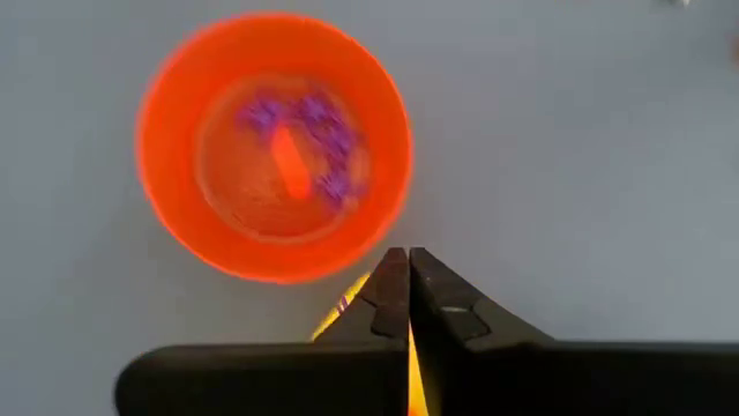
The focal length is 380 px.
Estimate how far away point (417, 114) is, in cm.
22.2
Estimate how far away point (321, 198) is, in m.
0.21
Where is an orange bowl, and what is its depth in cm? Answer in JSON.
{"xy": [271, 146], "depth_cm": 20.2}
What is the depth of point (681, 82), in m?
0.26
